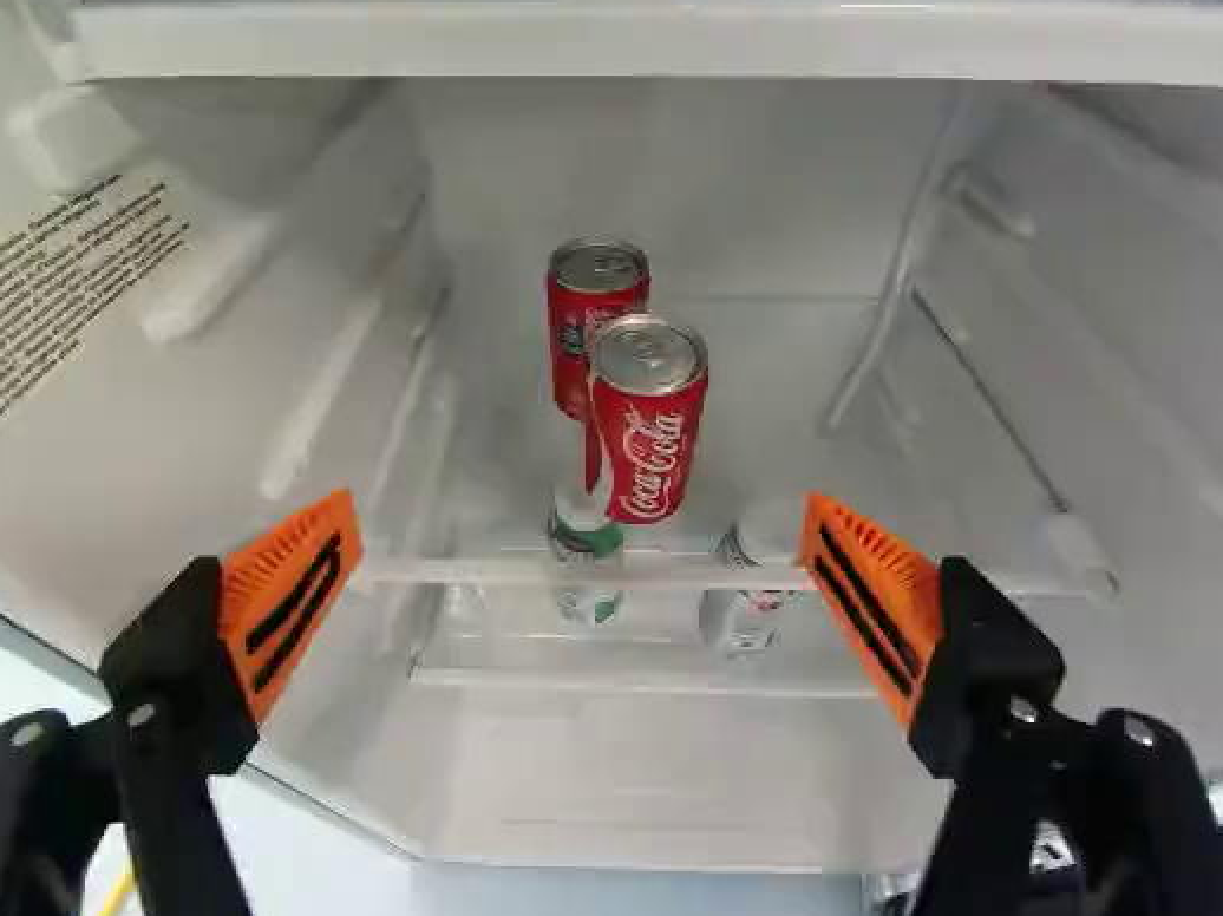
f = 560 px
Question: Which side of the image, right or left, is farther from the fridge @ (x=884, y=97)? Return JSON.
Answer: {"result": "left"}

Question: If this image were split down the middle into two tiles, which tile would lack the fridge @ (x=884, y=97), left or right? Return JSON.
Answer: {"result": "left"}

